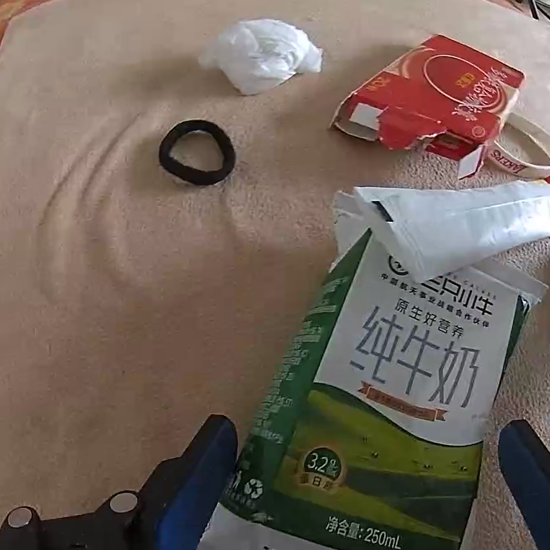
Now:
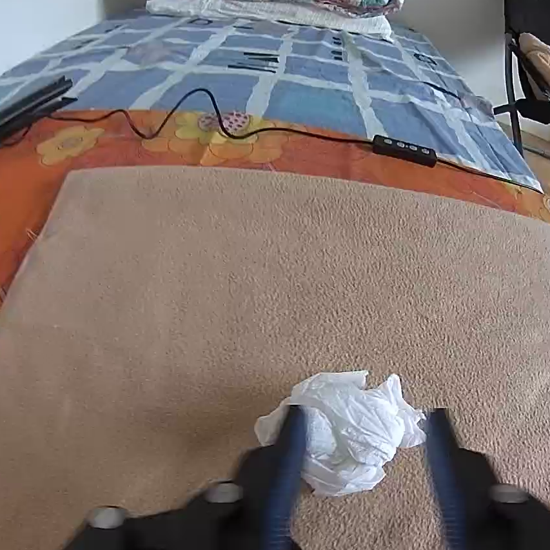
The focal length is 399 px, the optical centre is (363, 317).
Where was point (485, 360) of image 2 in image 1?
[366, 39]
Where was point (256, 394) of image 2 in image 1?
[182, 64]
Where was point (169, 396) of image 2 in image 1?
[115, 81]
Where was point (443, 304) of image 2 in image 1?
[327, 13]
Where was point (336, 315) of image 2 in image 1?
hidden
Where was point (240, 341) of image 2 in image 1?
[167, 44]
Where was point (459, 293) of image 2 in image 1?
[340, 9]
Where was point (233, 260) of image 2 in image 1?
[156, 12]
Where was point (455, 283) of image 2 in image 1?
[336, 4]
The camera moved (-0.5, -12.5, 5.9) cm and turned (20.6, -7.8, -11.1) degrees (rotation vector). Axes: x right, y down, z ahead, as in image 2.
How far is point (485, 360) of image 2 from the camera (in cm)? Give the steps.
Same point in image 1: (366, 39)
Lens distortion: too large to triangulate
Depth: about 23.2 cm
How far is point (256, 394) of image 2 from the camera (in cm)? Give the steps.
Same point in image 1: (182, 64)
Lens distortion: too large to triangulate
Depth: about 18.0 cm
